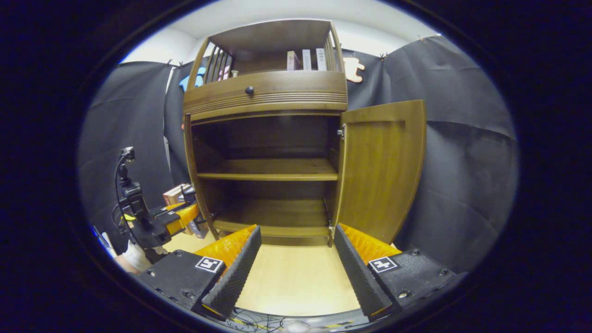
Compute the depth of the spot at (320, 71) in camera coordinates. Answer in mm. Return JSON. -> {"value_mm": 356}
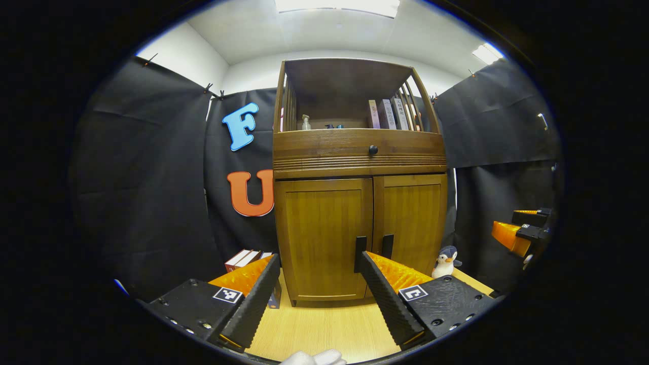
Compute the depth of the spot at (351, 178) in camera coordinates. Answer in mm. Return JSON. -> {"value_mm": 454}
